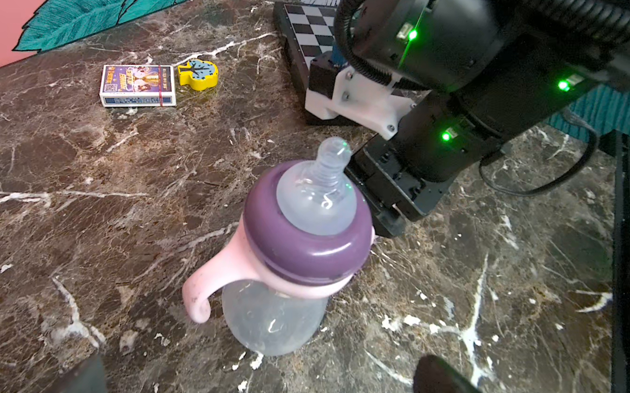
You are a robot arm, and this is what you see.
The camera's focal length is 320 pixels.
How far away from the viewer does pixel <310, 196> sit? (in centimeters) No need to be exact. 15 centimeters
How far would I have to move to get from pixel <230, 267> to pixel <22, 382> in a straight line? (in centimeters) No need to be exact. 18 centimeters
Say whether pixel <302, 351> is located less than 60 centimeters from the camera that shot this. yes
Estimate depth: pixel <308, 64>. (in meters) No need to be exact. 0.46 meters
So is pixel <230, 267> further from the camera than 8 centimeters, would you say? yes
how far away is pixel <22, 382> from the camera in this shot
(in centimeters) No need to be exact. 19 centimeters
